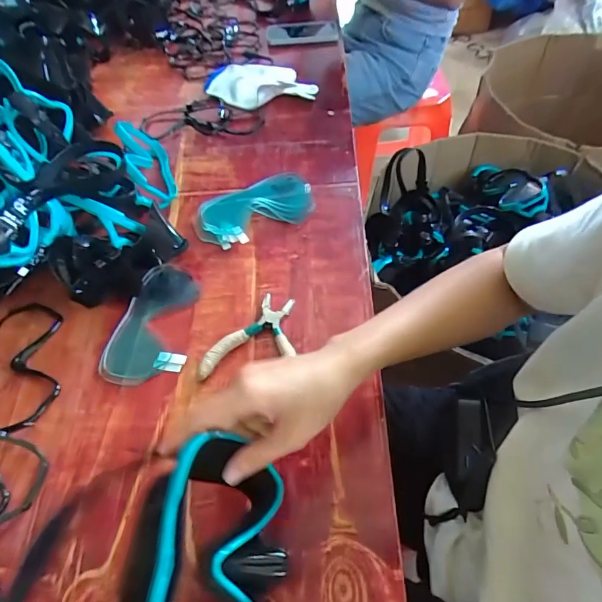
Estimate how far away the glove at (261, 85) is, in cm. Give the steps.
Edge pixels: (205, 88), (319, 88)
Real span: about 21.3 cm
Span in the image = 319 - 205 = 114 px
Focal length: about 410 px
Depth = focal length * real span / span in the image = 410 * 21.3 / 114 = 76.6 cm
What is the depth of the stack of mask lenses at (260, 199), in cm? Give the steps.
Edge pixels: (196, 233), (311, 190)
Real span: about 17.1 cm
Span in the image = sqrt((311 - 196)^2 + (233 - 190)^2) = 123 px
Depth = focal length * real span / span in the image = 410 * 17.1 / 123 = 57.0 cm
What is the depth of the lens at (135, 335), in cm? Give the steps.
Edge pixels: (184, 270), (122, 385)
Real span: about 15.1 cm
Span in the image = sqrt((184 - 122)^2 + (385 - 270)^2) = 131 px
Depth = focal length * real span / span in the image = 410 * 15.1 / 131 = 47.3 cm
